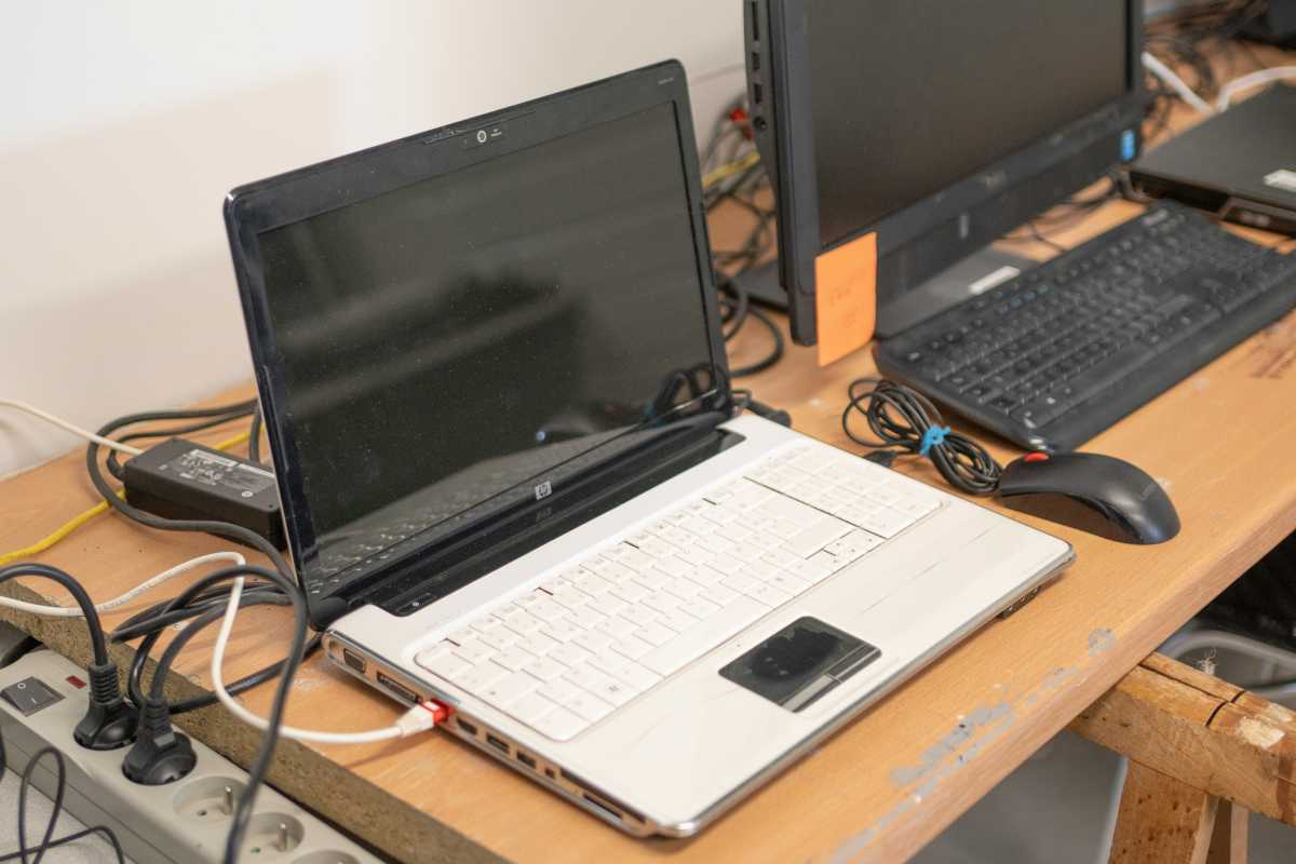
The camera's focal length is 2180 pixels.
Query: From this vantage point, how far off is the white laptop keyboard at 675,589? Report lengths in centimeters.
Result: 119 centimeters.
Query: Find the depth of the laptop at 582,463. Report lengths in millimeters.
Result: 1297 millimeters.
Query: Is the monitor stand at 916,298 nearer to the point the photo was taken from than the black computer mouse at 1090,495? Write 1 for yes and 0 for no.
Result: 0
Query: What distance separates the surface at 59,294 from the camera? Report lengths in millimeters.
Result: 1379 millimeters.
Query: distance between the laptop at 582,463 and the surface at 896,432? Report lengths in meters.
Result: 0.21 meters.
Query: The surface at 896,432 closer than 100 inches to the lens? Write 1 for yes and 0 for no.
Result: 1
